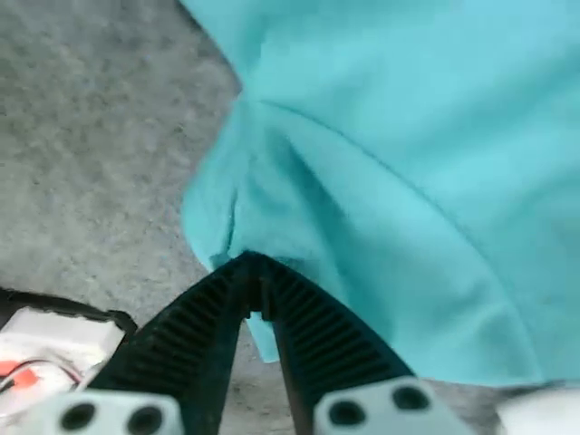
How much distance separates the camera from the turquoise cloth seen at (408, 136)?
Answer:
Roughly 0.108 meters.
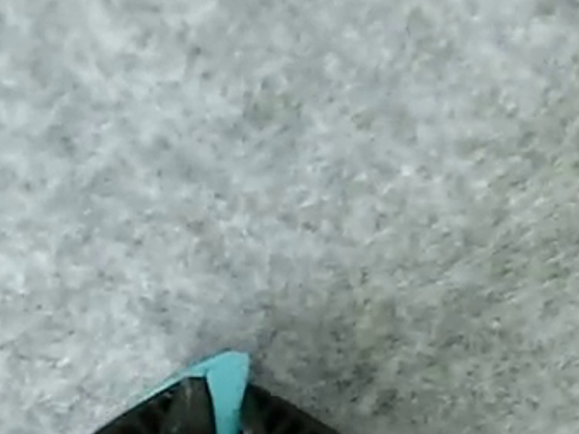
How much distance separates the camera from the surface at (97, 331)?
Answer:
Roughly 0.121 meters.
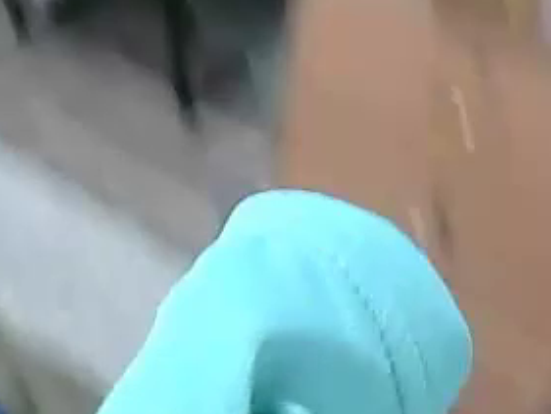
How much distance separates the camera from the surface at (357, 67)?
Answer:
Roughly 0.994 meters.
